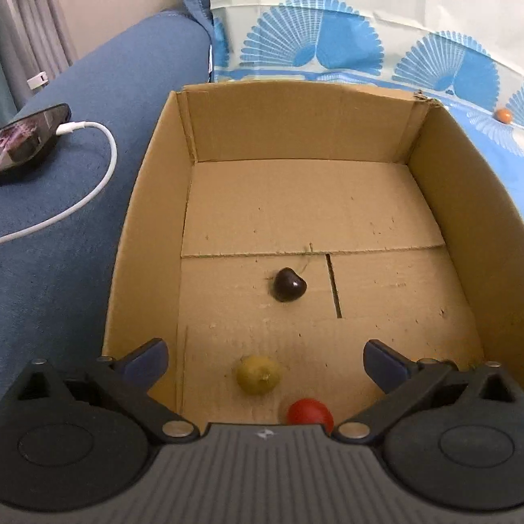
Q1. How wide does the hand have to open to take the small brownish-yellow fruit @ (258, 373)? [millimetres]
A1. About 32 millimetres.

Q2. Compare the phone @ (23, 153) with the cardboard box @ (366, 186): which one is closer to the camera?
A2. The phone is nearer.

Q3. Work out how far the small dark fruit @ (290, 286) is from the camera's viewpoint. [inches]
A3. I'd say 9.1 inches.

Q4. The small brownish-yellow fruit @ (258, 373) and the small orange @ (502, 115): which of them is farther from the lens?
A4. The small orange, by depth.

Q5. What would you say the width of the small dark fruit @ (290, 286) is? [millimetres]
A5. My estimate is 26 millimetres.

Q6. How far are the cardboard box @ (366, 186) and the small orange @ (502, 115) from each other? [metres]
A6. The distance is about 0.503 metres.

